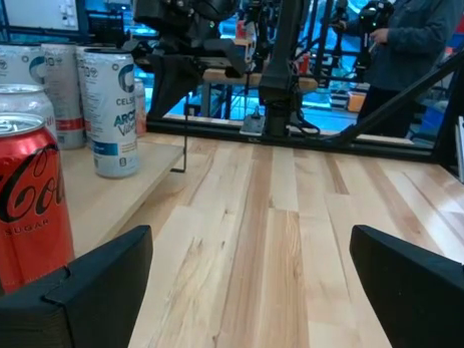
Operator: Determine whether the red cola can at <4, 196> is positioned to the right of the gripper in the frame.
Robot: no
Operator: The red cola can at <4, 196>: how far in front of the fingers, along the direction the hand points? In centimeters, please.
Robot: 8.3 centimeters
